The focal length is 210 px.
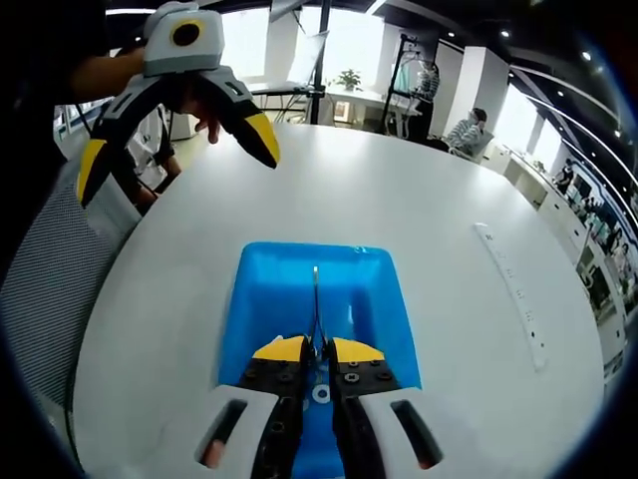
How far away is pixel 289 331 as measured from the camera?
0.168 m

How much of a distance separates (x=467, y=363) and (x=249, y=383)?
21.3 cm

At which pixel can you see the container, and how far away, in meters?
(260, 289), 0.189 meters

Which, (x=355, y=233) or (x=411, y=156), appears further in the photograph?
(x=411, y=156)

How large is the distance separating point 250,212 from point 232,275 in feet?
0.345

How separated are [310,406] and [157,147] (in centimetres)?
92.0

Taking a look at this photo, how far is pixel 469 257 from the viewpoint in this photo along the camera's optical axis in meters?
0.262

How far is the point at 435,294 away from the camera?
0.212 metres

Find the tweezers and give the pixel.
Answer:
[316, 300]

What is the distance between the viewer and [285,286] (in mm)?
195

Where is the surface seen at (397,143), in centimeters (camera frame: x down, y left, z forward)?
(-32.3, -24.6, 58.9)

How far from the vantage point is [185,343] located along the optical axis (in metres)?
0.144

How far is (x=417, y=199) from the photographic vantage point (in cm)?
35.3

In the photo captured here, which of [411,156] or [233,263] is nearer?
[233,263]

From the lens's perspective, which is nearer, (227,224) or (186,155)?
(227,224)

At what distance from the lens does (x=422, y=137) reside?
6.074 ft

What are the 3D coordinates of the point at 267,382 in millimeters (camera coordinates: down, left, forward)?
(51, 19, 64)

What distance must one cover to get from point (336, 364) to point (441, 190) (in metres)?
0.445

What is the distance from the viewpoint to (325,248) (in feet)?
0.567
